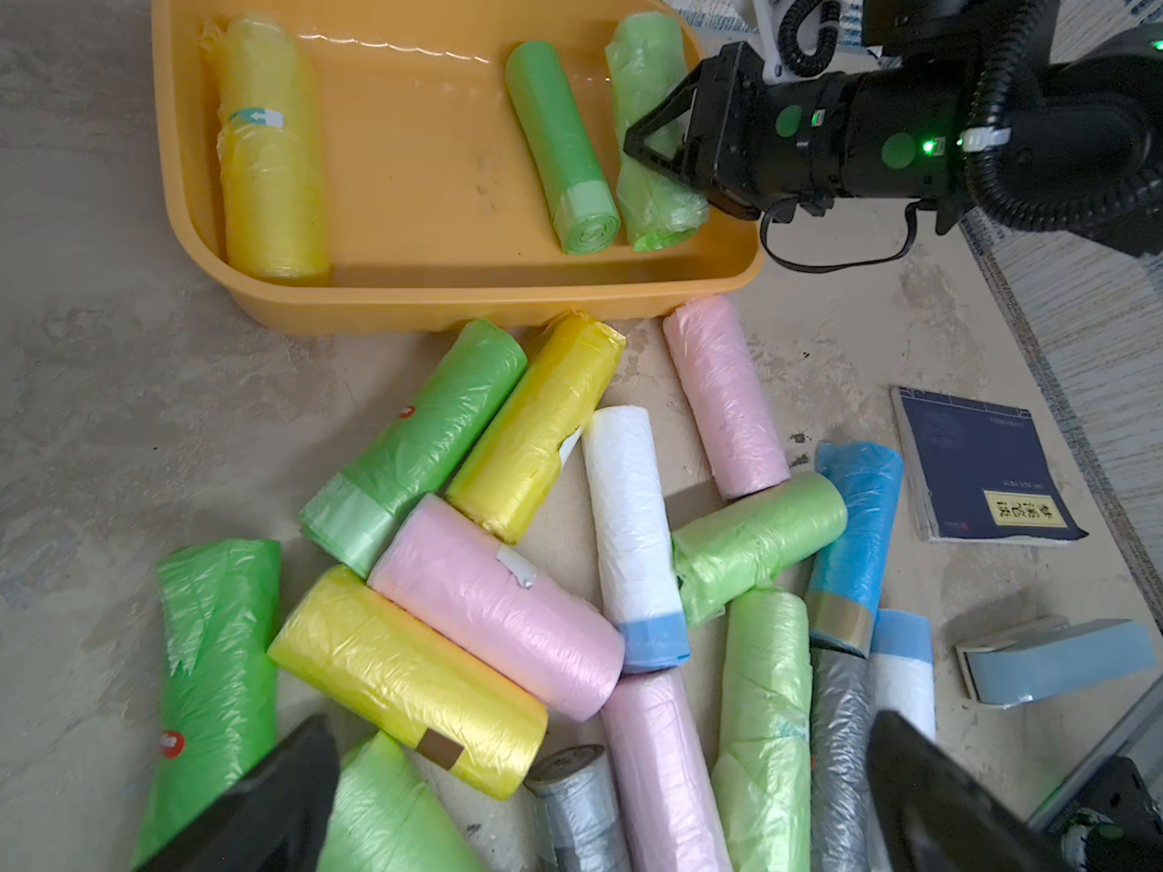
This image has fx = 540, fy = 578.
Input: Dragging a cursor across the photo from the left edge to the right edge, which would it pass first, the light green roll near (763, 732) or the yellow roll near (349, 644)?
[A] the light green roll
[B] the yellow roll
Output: B
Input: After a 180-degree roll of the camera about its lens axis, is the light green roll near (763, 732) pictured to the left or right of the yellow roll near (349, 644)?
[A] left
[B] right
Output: A
